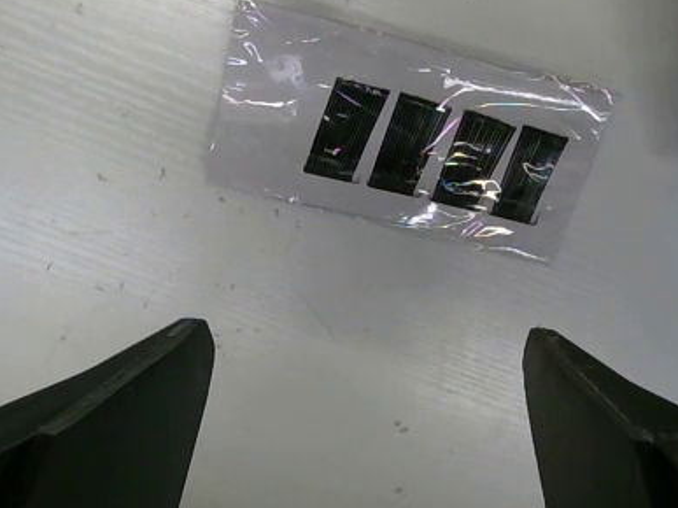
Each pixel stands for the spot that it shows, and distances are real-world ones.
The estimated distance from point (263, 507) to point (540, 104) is 25.0 cm.
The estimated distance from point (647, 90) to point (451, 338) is 14.9 cm.
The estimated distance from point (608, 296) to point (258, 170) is 18.3 cm.
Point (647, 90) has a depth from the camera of 30.4 cm.
